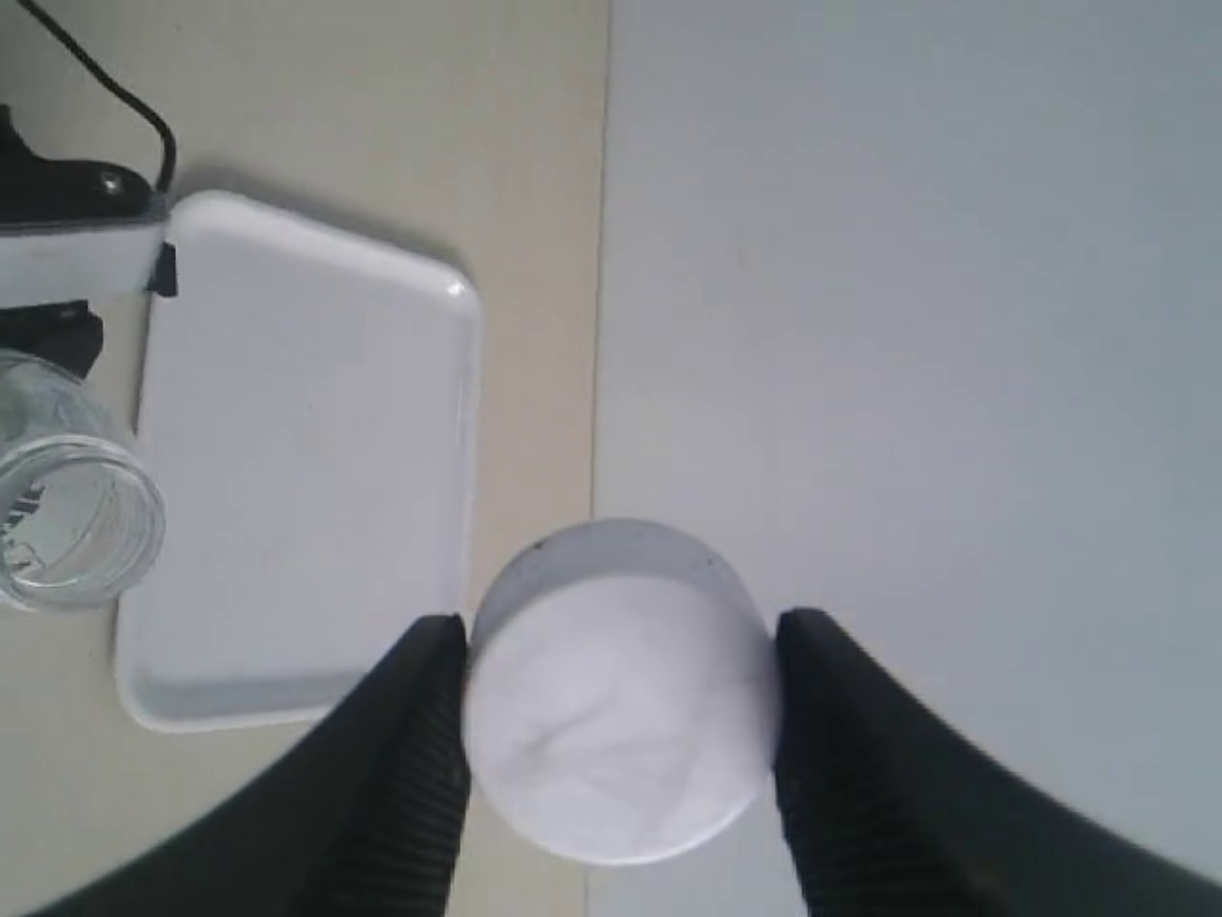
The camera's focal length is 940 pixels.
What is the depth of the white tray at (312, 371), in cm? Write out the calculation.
Actual size ≈ 26.0 cm
Edge pixels: (279, 721), (330, 231)
Size in the image = √((330 − 279)² + (721 − 231)²) = 493 px
Distance from the camera = focal length × actual size / size in the image = 940 × 26.0 / 493 = 49.6 cm
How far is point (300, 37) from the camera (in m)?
0.522
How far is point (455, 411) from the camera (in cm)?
58.2
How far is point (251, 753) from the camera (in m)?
0.470
